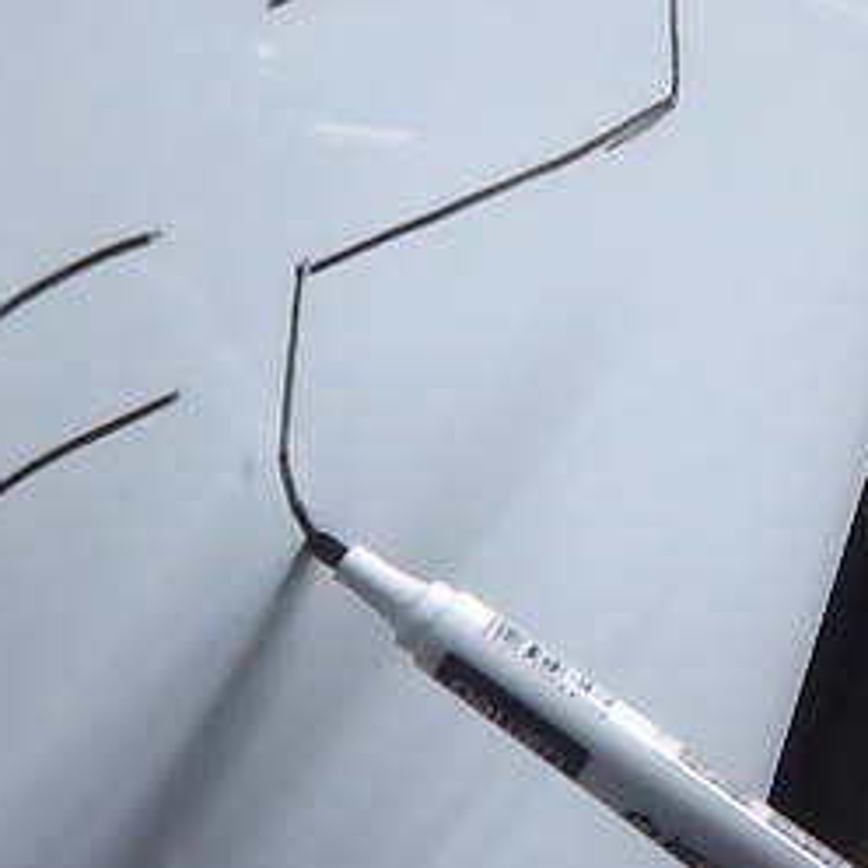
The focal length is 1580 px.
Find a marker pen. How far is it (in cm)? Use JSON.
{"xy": [726, 834], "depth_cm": 25.2}
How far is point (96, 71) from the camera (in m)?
0.20
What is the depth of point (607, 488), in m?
0.33
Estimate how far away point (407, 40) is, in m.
0.23
